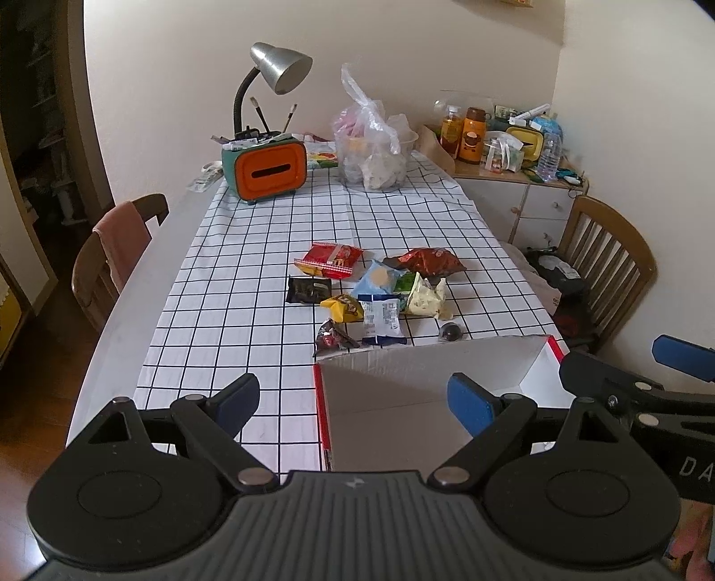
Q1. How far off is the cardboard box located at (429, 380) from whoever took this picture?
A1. Roughly 37.8 centimetres from the viewpoint.

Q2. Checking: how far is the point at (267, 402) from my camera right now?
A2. Its depth is about 40.2 centimetres.

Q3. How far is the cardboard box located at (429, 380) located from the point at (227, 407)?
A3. Around 30.8 centimetres, point to point.

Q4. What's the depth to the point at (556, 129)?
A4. 103.0 centimetres, roughly.

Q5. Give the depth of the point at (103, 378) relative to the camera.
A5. Its depth is about 39.5 centimetres.

